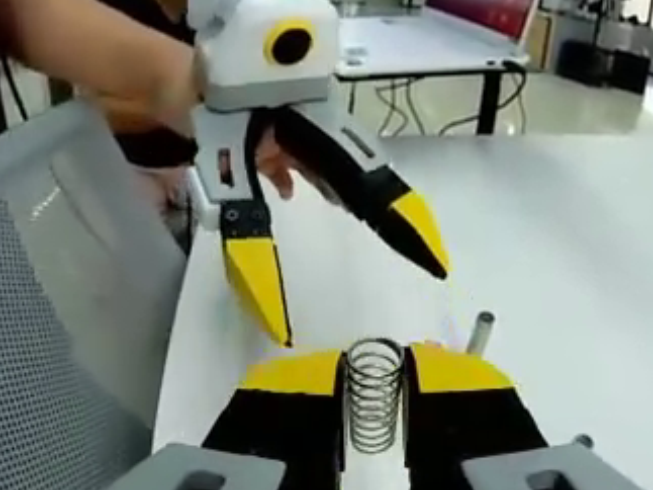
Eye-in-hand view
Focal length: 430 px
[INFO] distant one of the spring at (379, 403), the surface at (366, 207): surface at (366, 207)
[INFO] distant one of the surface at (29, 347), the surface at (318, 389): surface at (29, 347)
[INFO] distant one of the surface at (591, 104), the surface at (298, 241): surface at (591, 104)
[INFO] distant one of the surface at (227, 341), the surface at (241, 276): surface at (227, 341)
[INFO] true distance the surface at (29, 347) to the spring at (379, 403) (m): 0.200
